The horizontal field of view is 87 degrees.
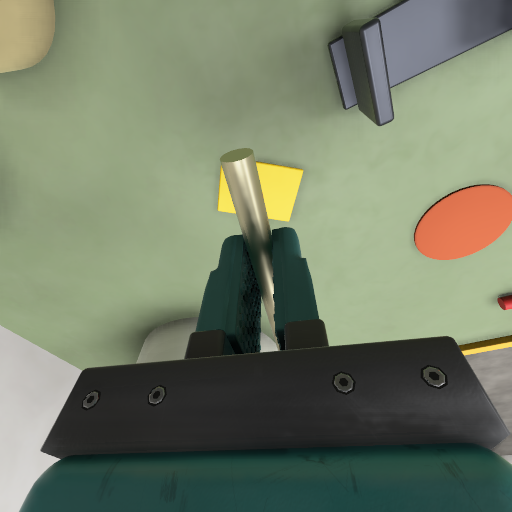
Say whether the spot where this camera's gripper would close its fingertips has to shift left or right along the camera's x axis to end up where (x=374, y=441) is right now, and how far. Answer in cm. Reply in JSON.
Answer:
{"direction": "right", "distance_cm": 1.7}

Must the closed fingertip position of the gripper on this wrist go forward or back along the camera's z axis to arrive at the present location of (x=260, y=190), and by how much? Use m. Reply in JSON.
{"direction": "back", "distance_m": 0.032}

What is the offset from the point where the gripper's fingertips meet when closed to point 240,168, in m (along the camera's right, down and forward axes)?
(-0.010, -0.032, -0.041)

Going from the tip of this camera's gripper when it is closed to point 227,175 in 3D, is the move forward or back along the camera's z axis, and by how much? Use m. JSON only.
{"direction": "back", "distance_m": 0.038}

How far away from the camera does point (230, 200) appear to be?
0.29 meters

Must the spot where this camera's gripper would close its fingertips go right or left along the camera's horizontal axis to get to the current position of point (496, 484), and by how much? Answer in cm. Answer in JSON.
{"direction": "right", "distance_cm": 3.2}

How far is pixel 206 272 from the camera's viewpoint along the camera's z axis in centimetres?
36.5

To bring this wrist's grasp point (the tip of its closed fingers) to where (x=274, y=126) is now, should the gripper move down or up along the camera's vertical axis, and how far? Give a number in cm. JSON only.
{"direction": "up", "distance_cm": 12.0}

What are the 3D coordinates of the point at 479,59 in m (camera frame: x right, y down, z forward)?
(0.173, -0.152, 0.208)

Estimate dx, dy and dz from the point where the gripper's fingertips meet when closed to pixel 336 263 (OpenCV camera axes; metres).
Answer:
(0.099, 0.007, 0.216)

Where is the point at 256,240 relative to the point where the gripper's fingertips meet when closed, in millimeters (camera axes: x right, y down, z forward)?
(-5, -9, -22)

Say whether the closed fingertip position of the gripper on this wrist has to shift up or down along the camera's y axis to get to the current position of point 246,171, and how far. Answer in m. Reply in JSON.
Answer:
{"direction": "up", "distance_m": 0.032}

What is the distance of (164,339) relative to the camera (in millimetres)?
414

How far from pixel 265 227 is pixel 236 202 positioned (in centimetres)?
1.6

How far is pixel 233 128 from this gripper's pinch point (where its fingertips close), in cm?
16.7

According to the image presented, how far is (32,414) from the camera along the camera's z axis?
4.157ft

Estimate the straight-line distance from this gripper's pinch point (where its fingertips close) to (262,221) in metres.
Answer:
0.03

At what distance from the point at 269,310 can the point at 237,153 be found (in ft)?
0.26

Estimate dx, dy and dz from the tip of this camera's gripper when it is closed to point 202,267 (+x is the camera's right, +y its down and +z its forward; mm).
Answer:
(-76, 12, 228)
